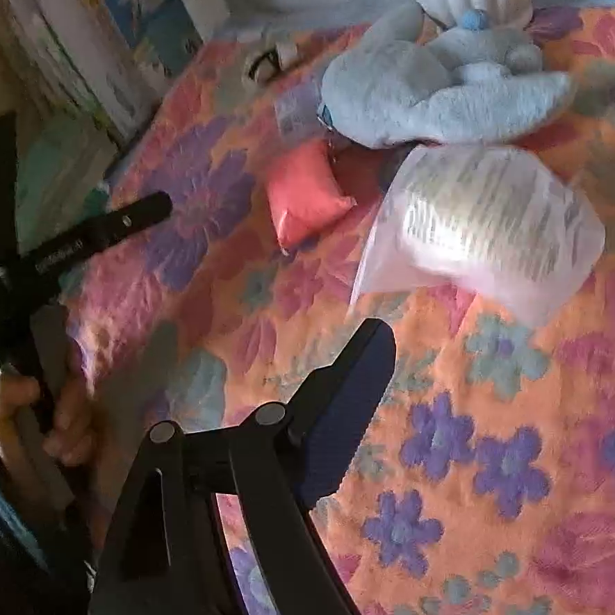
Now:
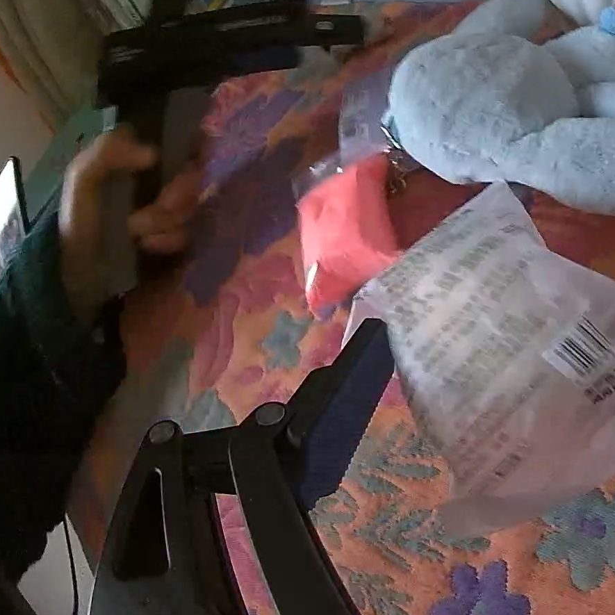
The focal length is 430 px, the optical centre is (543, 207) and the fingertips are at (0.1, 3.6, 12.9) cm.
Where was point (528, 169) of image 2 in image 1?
[422, 123]
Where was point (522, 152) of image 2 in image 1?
[417, 113]
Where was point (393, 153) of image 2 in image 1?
[328, 137]
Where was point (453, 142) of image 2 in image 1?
[371, 112]
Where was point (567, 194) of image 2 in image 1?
[449, 134]
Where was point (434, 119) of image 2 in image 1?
[357, 99]
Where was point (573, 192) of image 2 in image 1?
[453, 133]
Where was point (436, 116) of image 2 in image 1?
[359, 96]
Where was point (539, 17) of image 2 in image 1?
[419, 25]
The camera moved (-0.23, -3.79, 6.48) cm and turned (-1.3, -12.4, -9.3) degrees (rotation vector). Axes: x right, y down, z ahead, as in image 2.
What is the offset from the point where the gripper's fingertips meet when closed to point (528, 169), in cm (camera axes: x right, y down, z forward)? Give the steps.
Match in image 1: (422, 123)
Lens distortion: too large to triangulate
Estimated depth ~ 13.3 cm
Right of the camera = (x - centre x) * depth / focal length = (528 - 543) * 13.3 / 430 = -0.5 cm
Down from the camera = (y - centre y) * depth / focal length = (169 - 207) * 13.3 / 430 = -1.2 cm
Offset = (right, down, depth) - fingertips = (-0.5, -1.2, 13.3) - (0.1, 3.6, 12.9) = (-0.6, -4.8, 0.4) cm
Would the fingertips close on that exact spot? no
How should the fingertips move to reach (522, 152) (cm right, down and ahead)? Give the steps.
Match in image 1: (417, 113)
Lens distortion: too large to triangulate
Estimated depth ~ 13.2 cm
Right of the camera = (x - centre x) * depth / focal length = (522 - 543) * 13.2 / 430 = -0.6 cm
Down from the camera = (y - centre y) * depth / focal length = (152 - 207) * 13.2 / 430 = -1.7 cm
Offset = (right, down, depth) - fingertips = (-0.6, -1.7, 13.2) - (0.1, 3.6, 12.9) = (-0.7, -5.3, 0.3) cm
Would the fingertips close on that exact spot? no
